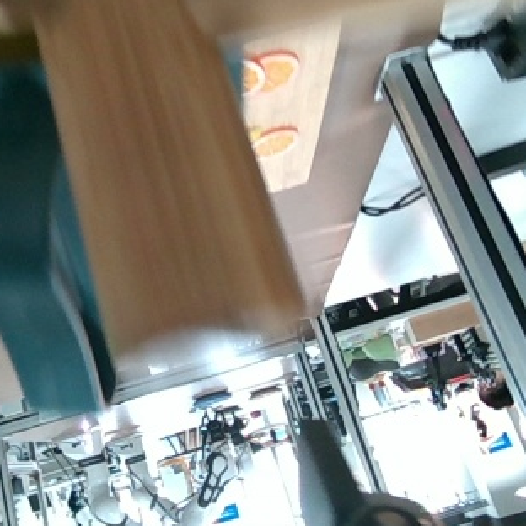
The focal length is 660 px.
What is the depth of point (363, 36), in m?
0.56
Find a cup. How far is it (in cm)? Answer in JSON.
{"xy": [4, 228], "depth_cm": 11.1}
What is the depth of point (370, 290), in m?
1.69
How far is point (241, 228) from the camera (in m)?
0.07
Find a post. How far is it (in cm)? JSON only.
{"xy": [149, 108], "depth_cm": 7.9}
